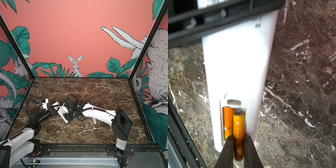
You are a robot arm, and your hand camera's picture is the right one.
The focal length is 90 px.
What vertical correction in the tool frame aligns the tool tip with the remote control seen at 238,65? Up 2.7 inches.
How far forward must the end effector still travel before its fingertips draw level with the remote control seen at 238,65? 0.2 inches.
